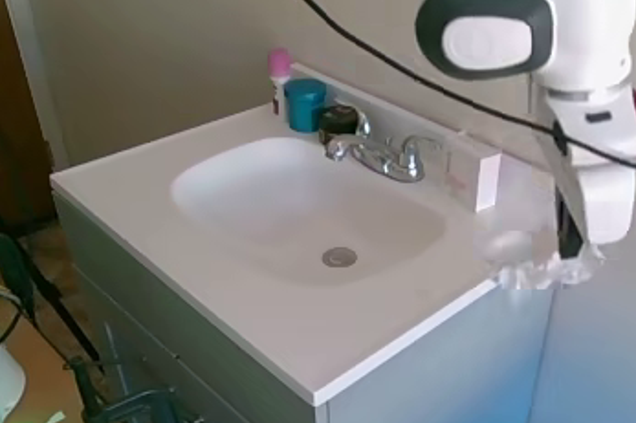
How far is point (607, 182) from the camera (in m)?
0.58
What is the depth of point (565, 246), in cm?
72.9
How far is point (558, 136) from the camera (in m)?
0.59
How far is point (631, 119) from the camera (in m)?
0.57
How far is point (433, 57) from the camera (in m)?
0.57
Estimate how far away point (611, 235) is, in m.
0.61
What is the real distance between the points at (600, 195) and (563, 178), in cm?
7.5
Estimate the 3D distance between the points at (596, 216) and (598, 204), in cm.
1.2
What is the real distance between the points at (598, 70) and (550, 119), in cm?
5.4
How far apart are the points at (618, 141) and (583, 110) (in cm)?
4.0
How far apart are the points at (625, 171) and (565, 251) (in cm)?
17.1
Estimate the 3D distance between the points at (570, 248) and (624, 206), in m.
0.15
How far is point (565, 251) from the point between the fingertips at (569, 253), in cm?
1.6
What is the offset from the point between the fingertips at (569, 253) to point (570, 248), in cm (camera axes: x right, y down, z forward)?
-0.2, -0.5, -1.8
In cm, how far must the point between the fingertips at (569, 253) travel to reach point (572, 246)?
2.1
